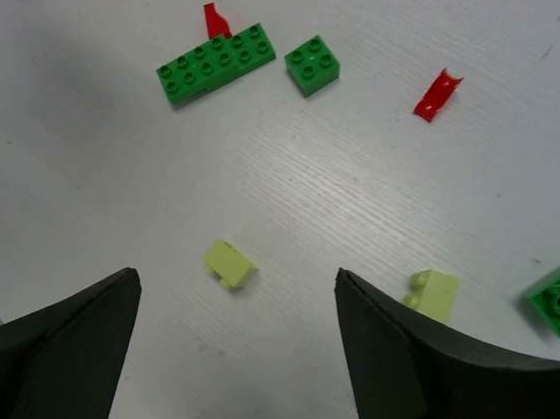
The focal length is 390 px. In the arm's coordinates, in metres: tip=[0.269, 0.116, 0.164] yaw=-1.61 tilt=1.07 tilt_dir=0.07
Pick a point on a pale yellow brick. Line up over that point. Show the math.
Pale yellow brick: at (230, 265)
Where the gripper would land: (283, 291)
Gap right in the picture ≈ -0.034 m
Gap up in the picture ≈ 0.017 m
Picture right, in the arm's axes = (cos(yaw), sin(yaw)) = (cos(-1.61), sin(-1.61)) = (-0.039, -0.999)
Picture up, in the arm's axes = (-sin(yaw), cos(yaw)) = (0.999, -0.039)
Move = gap right * picture right + gap up * picture up = -0.034 * (-0.039, -0.999) + 0.017 * (0.999, -0.039) = (0.018, 0.033) m
New position = tip + move = (0.269, 0.116) + (0.018, 0.033) = (0.287, 0.149) m
Distance to move = sqrt(0.018^2 + 0.033^2) = 0.038 m
Lined up before moving (within 0.02 m)? 0.038 >= 0.02, so no
